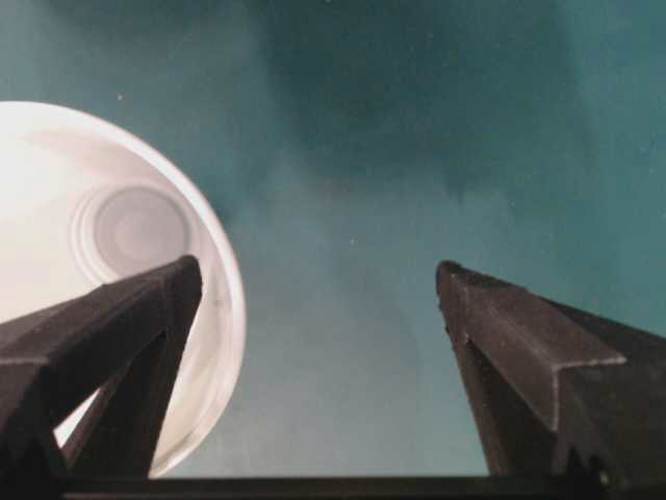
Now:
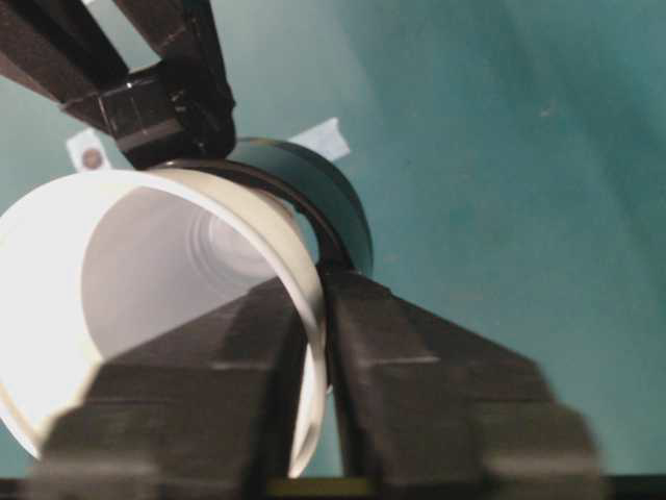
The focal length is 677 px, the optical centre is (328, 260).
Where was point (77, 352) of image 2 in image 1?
out of view
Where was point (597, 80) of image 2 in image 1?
out of view
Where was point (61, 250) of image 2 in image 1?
out of view
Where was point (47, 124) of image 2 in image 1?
out of view
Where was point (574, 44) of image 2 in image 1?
out of view
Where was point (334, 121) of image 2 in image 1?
out of view
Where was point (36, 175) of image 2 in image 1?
out of view
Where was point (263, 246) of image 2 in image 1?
moved
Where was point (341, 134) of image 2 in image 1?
out of view
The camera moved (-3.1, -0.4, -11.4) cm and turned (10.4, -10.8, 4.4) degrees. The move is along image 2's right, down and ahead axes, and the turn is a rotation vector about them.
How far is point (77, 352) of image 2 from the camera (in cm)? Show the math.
Match in image 1: out of view, so can't triangulate
Depth by eye ≈ 16.8 cm
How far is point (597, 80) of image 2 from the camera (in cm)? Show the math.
Match in image 1: out of view, so can't triangulate
Depth by eye ≈ 29.0 cm
